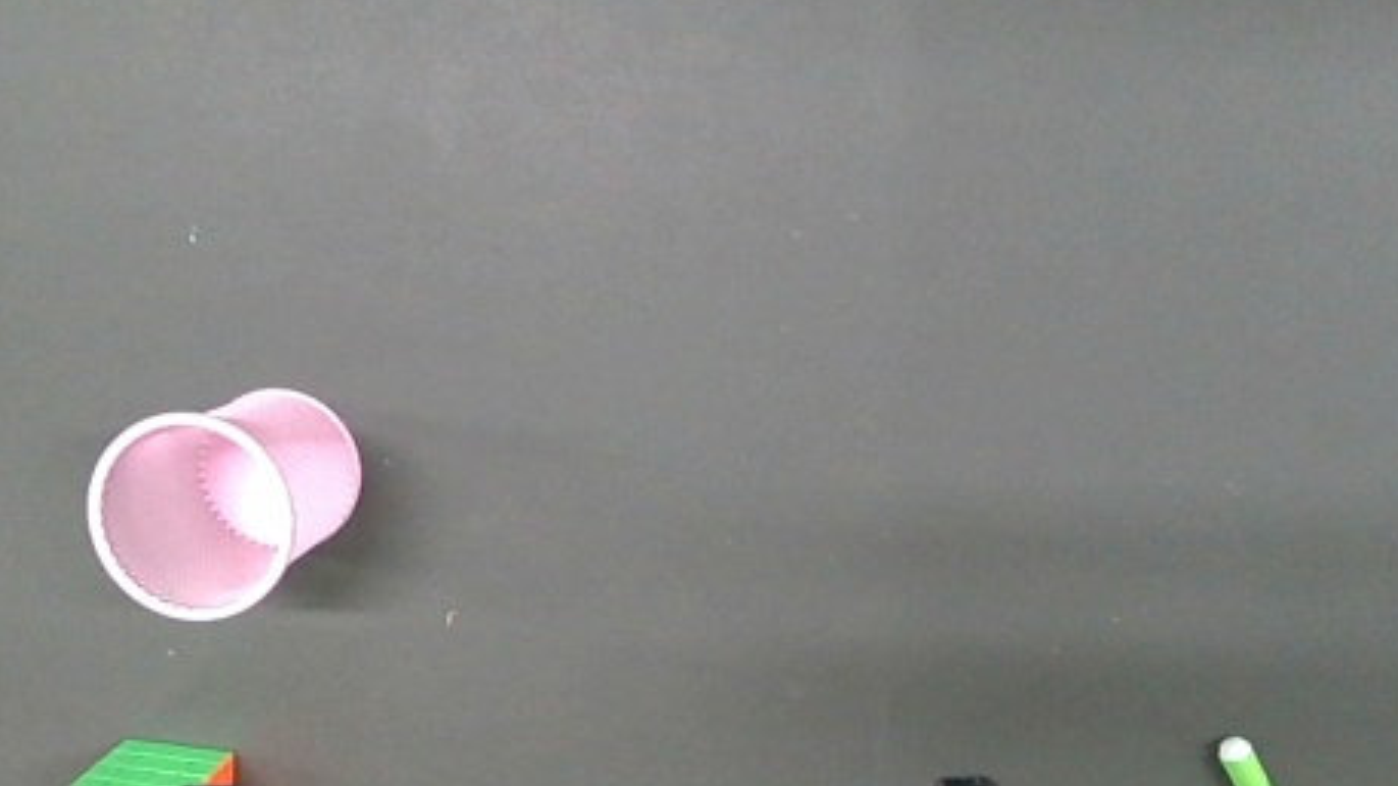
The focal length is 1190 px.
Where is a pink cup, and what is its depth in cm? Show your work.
Pixel: (206, 503)
Endpoints: (92, 541), (359, 474)
Size in the image = sqrt((359 - 92)**2 + (541 - 474)**2) = 275 px
Actual size ~ 12.3 cm
Distance = focal length * actual size / size in the image = 1190 * 12.3 / 275 = 53.2 cm
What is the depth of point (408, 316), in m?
0.573
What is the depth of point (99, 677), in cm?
61.8
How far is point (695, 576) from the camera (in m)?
0.581
